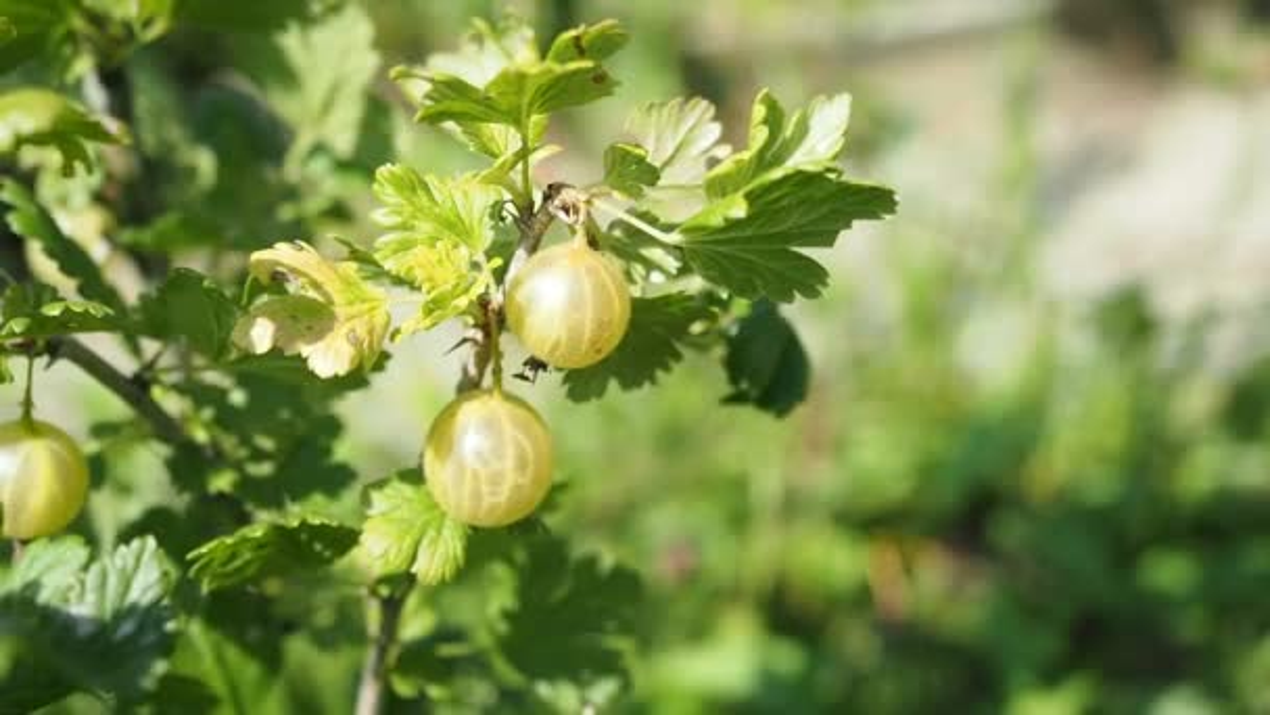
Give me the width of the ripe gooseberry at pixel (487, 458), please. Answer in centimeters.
approximately 1.6 cm
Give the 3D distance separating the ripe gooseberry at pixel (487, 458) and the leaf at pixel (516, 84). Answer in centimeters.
approximately 4.6 cm
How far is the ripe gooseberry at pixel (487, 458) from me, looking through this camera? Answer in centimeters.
approximately 28.0 cm
